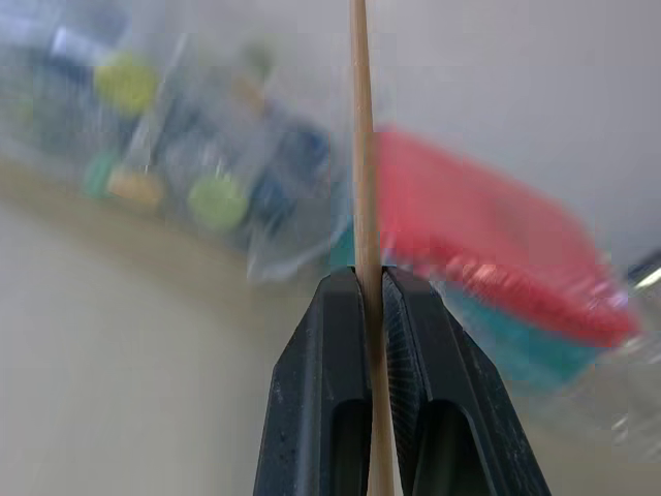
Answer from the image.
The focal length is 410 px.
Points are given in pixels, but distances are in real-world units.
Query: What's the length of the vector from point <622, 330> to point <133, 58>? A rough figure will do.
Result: About 17 in
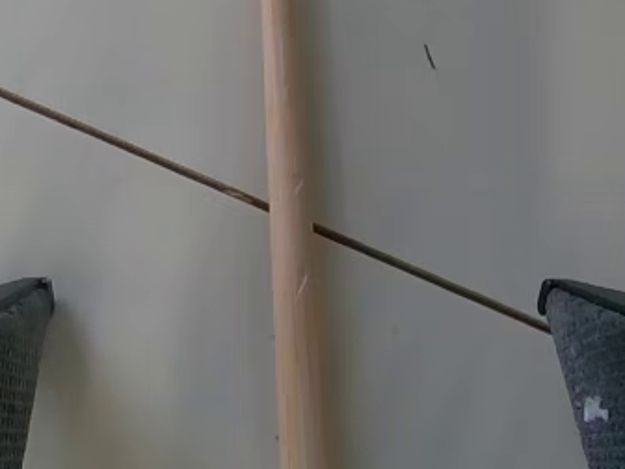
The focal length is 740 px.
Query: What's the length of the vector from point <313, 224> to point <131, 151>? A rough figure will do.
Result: About 1 in
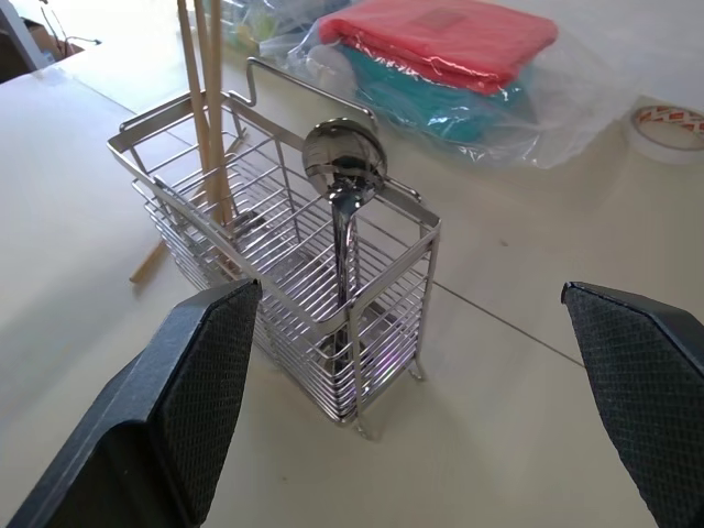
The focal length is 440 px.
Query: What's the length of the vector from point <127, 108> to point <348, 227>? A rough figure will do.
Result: About 19 in
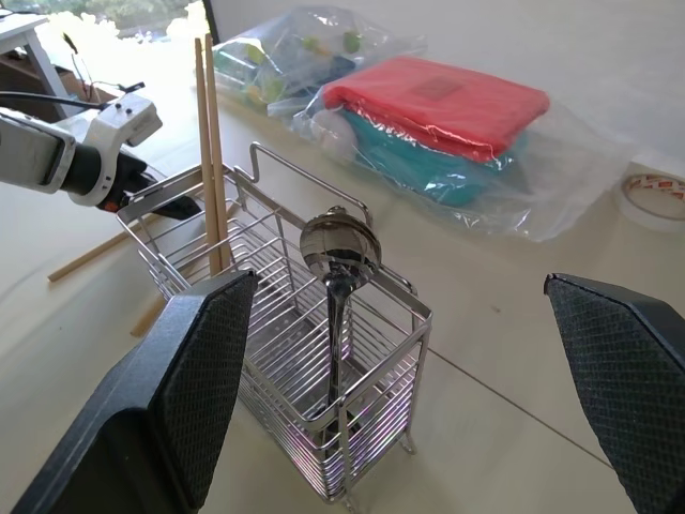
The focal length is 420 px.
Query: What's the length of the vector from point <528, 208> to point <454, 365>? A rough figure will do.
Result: About 8 in
